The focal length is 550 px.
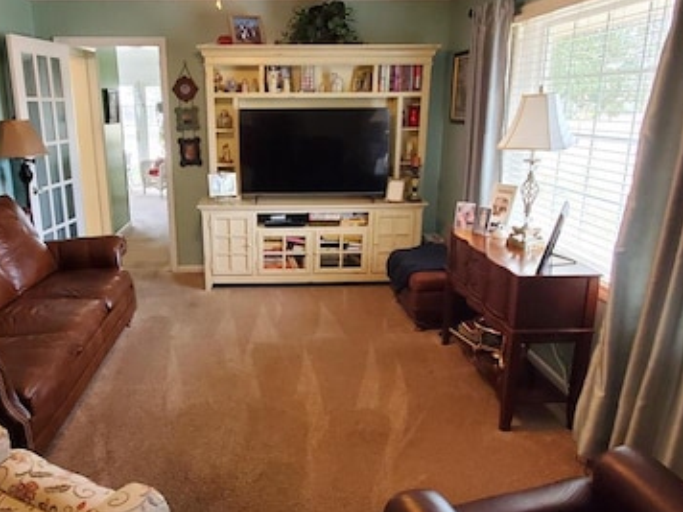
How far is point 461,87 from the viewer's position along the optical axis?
436cm

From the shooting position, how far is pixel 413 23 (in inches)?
182

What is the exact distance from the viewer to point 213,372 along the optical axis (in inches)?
120

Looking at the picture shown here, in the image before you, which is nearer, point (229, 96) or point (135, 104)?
point (229, 96)

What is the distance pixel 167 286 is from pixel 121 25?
214cm

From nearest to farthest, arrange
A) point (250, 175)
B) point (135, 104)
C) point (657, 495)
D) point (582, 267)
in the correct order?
1. point (657, 495)
2. point (582, 267)
3. point (250, 175)
4. point (135, 104)

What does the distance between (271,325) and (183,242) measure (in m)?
1.58

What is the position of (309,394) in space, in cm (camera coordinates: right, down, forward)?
(-18, 72, 286)

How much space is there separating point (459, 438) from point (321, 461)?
655 mm

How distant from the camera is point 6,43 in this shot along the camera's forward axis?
3571mm

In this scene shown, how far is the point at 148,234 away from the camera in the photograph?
248 inches

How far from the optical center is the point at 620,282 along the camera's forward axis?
89.5 inches

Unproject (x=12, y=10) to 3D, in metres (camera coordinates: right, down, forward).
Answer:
(-2.44, -1.82, 3.81)

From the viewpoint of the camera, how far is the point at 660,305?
2101 millimetres

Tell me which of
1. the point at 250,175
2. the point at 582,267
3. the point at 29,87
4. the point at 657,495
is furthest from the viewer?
the point at 250,175

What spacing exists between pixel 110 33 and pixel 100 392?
9.74ft

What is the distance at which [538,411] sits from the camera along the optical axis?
2.82m

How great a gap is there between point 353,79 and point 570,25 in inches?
74.2

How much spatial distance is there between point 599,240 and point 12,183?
12.8 feet

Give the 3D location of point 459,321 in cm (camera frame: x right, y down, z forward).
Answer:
(74, 42, 362)

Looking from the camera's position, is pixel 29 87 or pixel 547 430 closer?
pixel 547 430

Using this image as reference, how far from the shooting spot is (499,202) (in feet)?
10.2

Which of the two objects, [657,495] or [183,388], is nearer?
[657,495]
